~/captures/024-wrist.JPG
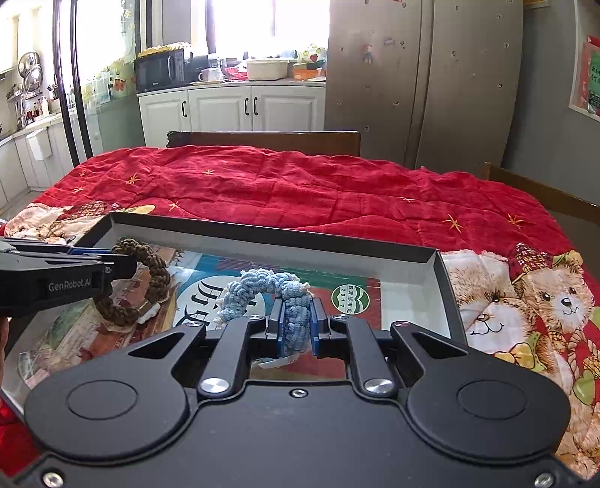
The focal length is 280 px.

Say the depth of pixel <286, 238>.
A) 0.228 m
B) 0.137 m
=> A
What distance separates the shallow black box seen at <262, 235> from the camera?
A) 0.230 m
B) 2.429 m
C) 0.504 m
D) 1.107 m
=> A
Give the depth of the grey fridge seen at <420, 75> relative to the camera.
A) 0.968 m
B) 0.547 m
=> A
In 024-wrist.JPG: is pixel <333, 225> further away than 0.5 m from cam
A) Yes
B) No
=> B
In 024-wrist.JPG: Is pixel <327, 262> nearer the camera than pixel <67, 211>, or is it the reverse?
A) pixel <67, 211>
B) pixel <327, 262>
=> B
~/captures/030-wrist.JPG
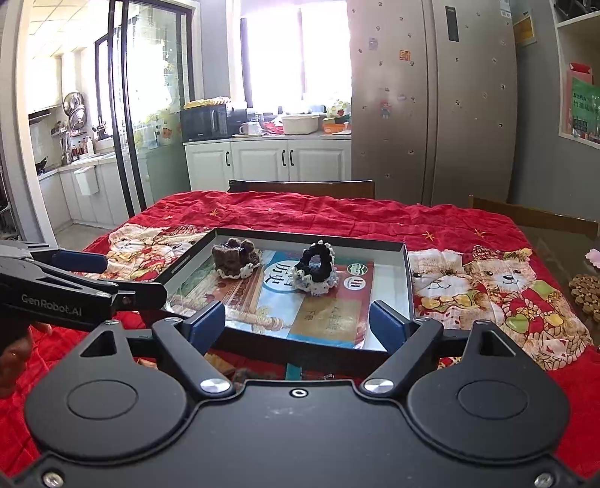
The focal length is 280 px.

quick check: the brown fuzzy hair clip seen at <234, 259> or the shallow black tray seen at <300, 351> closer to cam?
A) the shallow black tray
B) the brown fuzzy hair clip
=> A
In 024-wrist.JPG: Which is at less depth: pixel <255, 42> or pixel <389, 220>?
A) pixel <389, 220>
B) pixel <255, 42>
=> A
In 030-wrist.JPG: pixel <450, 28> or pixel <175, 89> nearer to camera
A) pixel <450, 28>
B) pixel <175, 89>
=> A
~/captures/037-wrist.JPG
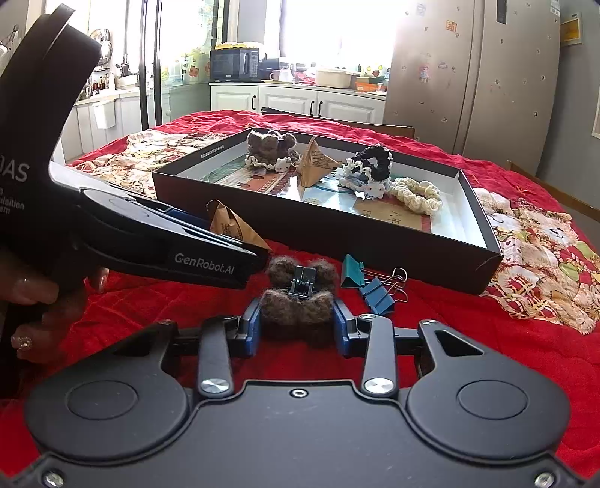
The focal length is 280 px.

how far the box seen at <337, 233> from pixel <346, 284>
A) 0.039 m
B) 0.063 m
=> A
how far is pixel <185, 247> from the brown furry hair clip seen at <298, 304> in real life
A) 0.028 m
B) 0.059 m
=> B
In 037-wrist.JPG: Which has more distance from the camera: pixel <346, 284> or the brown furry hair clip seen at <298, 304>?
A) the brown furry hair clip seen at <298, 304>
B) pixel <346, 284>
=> B
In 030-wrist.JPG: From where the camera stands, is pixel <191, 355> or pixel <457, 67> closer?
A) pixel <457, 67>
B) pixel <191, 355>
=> B
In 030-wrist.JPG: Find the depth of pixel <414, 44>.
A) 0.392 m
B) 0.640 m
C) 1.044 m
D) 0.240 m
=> C
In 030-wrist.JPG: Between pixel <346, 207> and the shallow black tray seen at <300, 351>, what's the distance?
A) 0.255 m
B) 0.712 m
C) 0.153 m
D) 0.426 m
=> D
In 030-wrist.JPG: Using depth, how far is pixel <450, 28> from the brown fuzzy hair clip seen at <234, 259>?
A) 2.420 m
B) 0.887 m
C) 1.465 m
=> C
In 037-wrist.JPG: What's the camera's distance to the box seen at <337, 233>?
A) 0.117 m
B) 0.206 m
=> B
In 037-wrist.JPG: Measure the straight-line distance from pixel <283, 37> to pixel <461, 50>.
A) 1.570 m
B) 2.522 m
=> A
